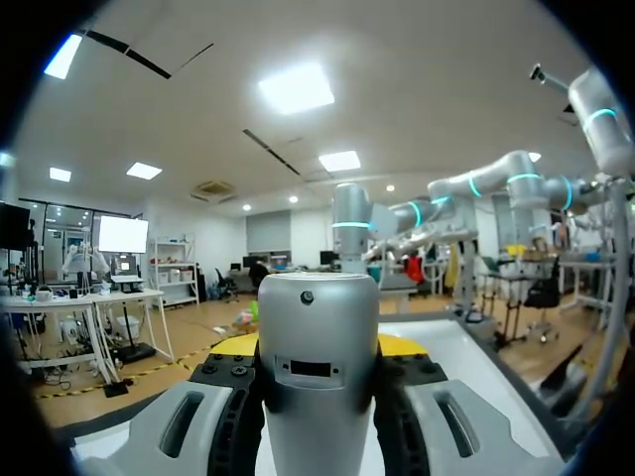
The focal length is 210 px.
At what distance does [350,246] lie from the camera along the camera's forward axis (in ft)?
1.761

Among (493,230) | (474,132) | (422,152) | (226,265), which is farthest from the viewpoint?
(226,265)

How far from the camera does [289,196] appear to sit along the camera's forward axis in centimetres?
480.1

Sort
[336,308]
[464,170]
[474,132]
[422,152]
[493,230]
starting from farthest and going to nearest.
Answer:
[493,230] → [464,170] → [422,152] → [474,132] → [336,308]

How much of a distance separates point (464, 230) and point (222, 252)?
5487mm

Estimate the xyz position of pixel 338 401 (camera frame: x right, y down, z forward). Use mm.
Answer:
(6, 59, 64)

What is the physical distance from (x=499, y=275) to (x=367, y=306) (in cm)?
237.4

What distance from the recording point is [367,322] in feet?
0.242

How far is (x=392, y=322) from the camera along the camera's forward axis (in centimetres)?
71.9

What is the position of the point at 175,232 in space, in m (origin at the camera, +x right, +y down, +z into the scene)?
(-3.477, -0.302, 4.085)

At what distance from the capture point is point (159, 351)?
1553mm

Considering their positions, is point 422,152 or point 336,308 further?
point 422,152

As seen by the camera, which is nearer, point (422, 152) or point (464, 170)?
point (422, 152)

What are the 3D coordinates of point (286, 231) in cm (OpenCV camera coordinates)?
(-96.0, -36.5, 552.8)

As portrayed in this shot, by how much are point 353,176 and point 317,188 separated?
2.970 ft

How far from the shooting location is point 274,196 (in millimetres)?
4726

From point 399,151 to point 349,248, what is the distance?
3077 millimetres

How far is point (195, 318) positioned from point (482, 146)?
5654 millimetres

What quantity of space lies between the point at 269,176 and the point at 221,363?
4.044 metres

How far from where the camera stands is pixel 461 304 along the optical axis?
1.933 meters

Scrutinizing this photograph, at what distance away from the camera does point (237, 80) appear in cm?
141.3

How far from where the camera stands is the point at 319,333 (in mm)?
68
